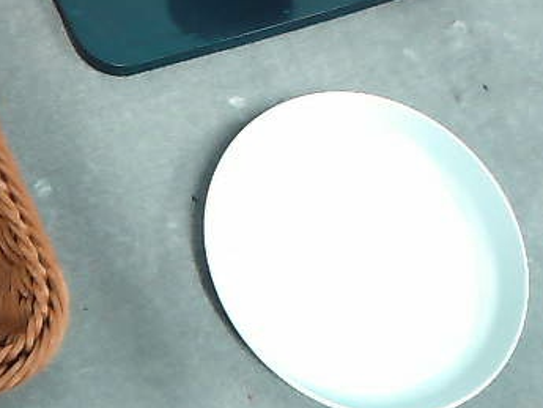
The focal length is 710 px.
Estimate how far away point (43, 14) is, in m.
0.400
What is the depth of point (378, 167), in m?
0.415
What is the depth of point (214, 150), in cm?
39.9
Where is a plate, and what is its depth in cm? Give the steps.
Location: (369, 262)
Edge pixels: (243, 132), (491, 380)
Span in pixels = sqrt((491 - 243)**2 + (380 - 132)**2) = 351 px
Physical span ~ 18.6 cm
Distance = focal length * physical span / span in pixels = 710 * 18.6 / 351 = 37.6 cm
